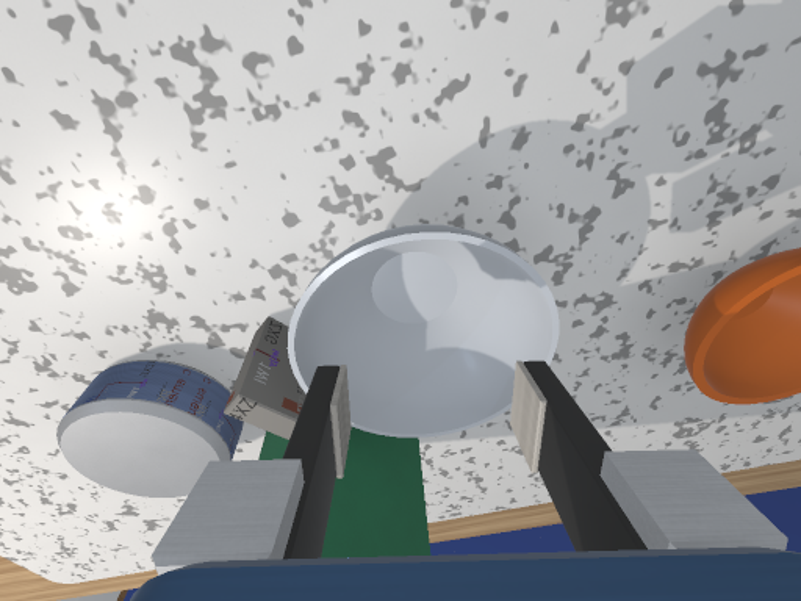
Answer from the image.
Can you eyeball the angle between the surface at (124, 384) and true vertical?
0 degrees
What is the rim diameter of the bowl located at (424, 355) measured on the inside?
0.099 m
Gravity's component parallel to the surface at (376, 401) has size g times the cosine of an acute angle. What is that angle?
23 degrees
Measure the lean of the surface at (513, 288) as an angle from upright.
31 degrees
